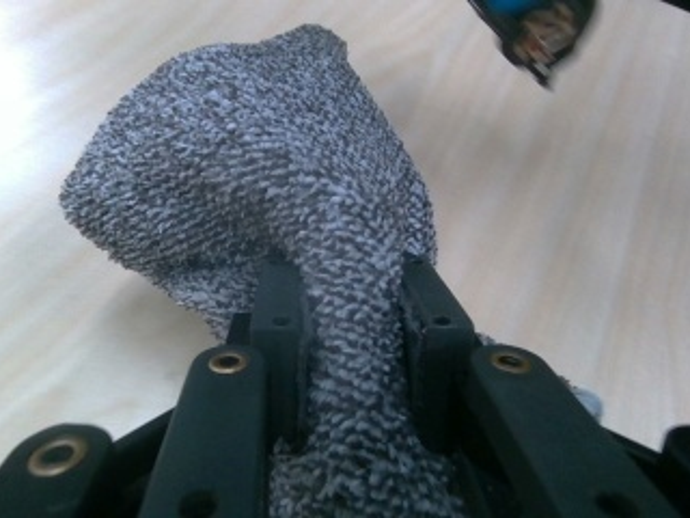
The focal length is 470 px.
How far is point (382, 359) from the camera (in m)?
0.08
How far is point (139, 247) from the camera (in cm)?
10.3
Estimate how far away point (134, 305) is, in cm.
16.6
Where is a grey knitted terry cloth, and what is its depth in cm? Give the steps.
Pixel: (244, 165)
Endpoints: (161, 66), (448, 482)
Apparent size = sqrt((448 - 161)**2 + (482 - 66)**2) = 505 px
True size ~ 9.9 cm
Distance = focal length * true size / apparent size = 470 * 9.9 / 505 = 9.2 cm
